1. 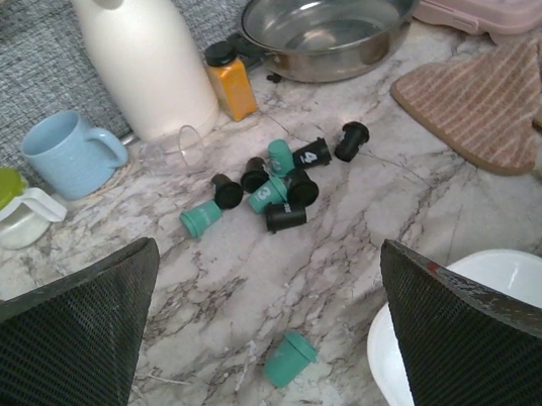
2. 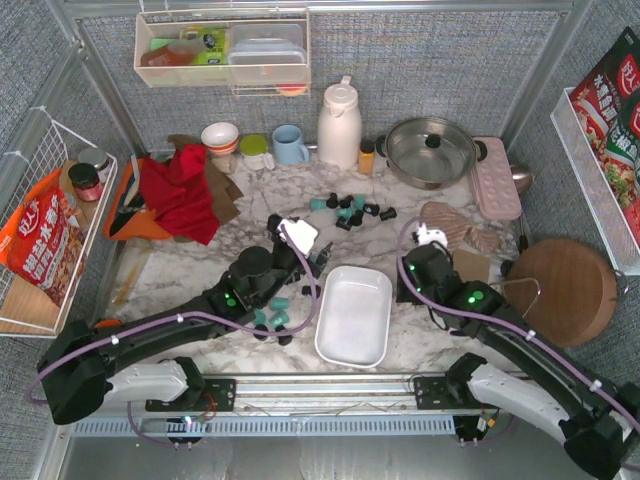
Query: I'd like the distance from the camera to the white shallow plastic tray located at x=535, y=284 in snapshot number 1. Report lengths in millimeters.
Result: About 308 millimetres.
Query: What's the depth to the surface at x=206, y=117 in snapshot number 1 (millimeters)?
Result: About 564 millimetres.
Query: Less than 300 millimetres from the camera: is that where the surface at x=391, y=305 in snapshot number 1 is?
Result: Yes.
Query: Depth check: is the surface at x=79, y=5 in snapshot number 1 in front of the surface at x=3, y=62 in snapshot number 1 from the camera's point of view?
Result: Yes.
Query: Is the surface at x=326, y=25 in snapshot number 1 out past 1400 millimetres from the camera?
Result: No.
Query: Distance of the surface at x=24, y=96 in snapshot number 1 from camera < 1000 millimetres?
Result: Yes.
